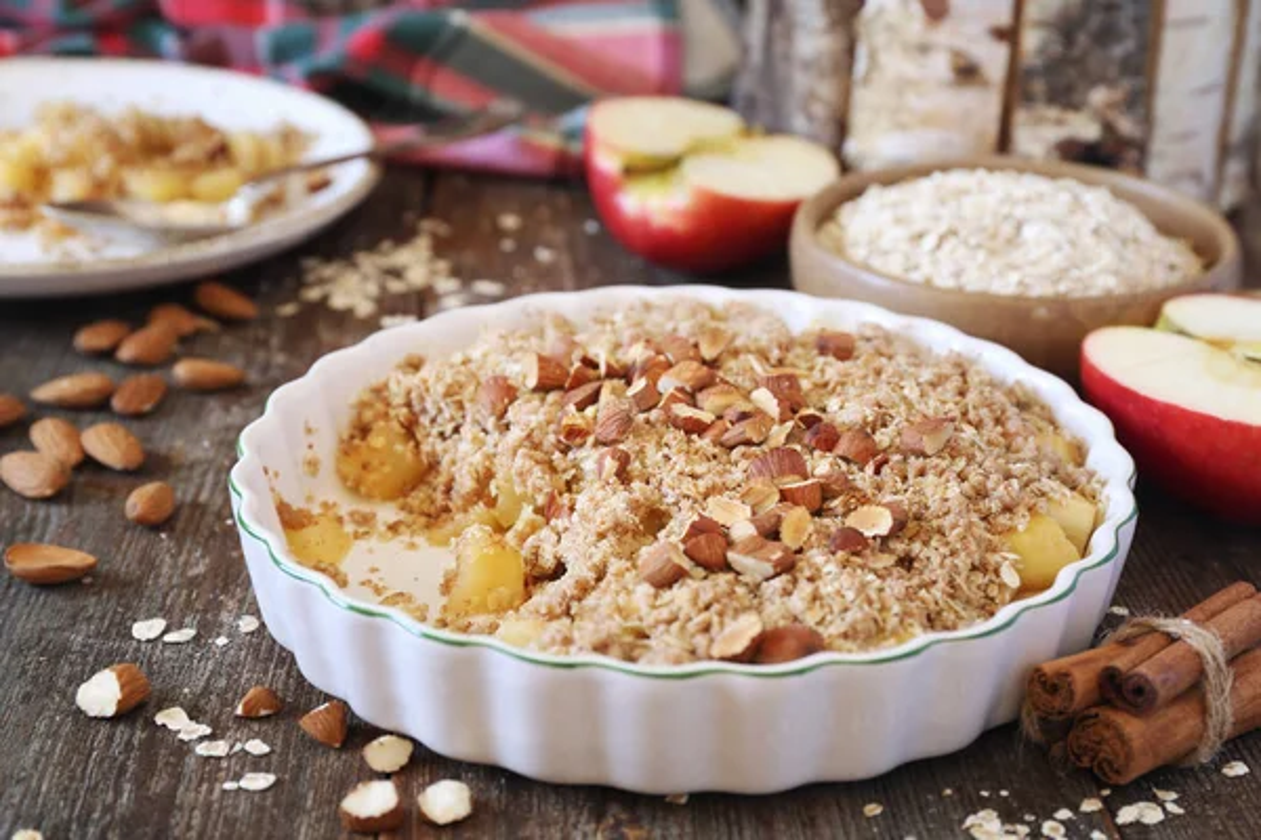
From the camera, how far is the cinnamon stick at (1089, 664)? 55.2 cm
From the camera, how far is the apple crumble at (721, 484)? 58.8 cm
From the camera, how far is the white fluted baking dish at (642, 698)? 52.4 cm
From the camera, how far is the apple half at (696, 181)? 79.2 cm
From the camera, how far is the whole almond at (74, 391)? 71.6 cm
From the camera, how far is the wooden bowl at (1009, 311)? 68.5 cm
